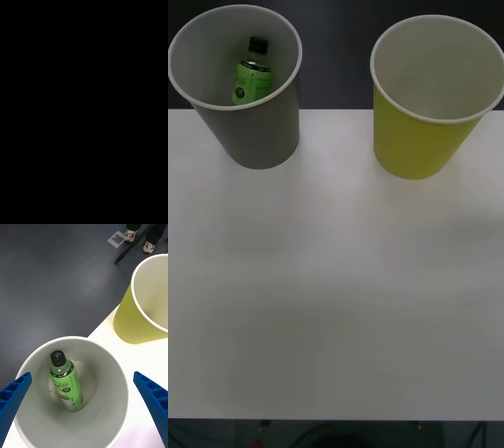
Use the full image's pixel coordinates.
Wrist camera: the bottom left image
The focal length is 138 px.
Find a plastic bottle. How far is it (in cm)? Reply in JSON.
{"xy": [66, 385], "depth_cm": 31.5}
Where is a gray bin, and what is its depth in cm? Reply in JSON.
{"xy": [105, 406], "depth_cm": 33.3}
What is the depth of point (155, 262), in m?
0.34
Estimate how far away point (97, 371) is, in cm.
41.8
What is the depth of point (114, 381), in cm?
30.2
